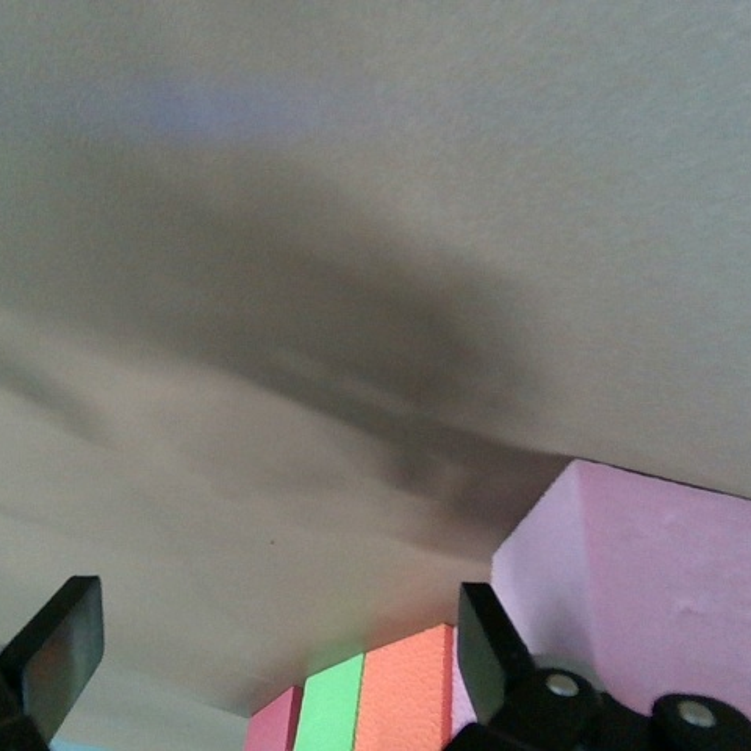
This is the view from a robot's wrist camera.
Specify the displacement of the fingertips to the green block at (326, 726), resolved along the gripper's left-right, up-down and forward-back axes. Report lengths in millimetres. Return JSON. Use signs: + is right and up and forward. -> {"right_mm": 13, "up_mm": -112, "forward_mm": 113}
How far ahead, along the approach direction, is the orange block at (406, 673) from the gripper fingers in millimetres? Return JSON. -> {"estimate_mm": 76}
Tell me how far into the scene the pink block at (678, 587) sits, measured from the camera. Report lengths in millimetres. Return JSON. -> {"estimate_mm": 133}
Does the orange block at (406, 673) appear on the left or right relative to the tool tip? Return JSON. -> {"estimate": "right"}
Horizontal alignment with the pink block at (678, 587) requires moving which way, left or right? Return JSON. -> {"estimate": "right"}
